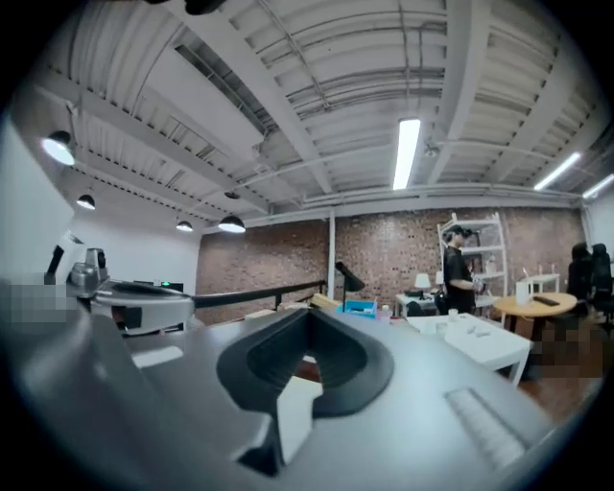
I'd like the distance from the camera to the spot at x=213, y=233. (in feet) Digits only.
16.7
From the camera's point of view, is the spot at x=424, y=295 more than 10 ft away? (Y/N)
N
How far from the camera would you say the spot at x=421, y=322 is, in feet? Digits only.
2.9
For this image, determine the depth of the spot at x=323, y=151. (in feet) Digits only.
6.9
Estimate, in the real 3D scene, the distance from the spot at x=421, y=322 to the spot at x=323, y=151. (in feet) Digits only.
8.1
